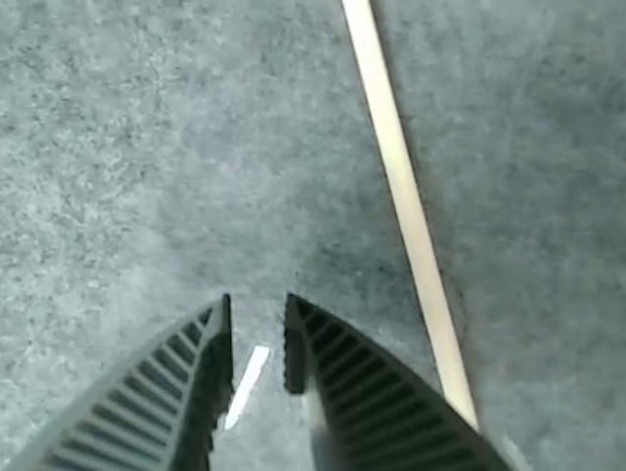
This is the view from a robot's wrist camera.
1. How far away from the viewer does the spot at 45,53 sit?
6.0 in.
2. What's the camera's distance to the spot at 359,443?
3.6 in.
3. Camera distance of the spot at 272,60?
5.9 in.
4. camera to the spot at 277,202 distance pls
6.0 in.
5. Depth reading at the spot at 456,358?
5.9 in.
